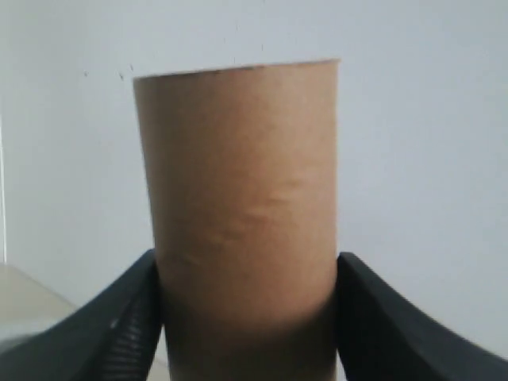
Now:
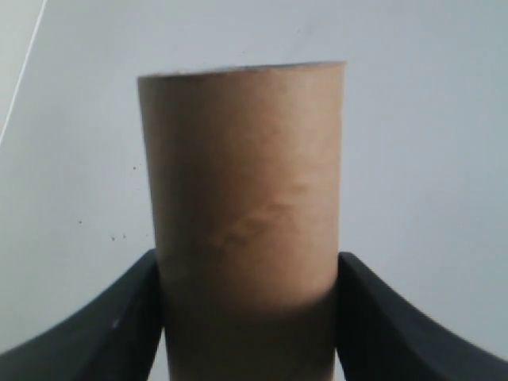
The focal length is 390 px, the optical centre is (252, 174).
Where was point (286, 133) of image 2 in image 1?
moved
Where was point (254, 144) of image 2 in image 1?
moved
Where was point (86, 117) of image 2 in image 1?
out of view
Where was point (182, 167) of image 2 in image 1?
moved
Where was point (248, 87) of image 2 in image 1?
moved
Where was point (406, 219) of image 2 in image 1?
out of view
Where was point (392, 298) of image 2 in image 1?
on the gripper
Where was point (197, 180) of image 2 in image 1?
moved
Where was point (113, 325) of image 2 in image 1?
on the gripper
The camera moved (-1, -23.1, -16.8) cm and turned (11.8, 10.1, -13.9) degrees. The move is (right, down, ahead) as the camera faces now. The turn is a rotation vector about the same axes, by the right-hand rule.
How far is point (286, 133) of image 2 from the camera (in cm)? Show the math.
In image 1: it moved, so can't triangulate
Depth ≈ 8.5 cm
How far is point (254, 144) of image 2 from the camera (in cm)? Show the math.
In image 1: it moved, so can't triangulate
Depth ≈ 8.4 cm
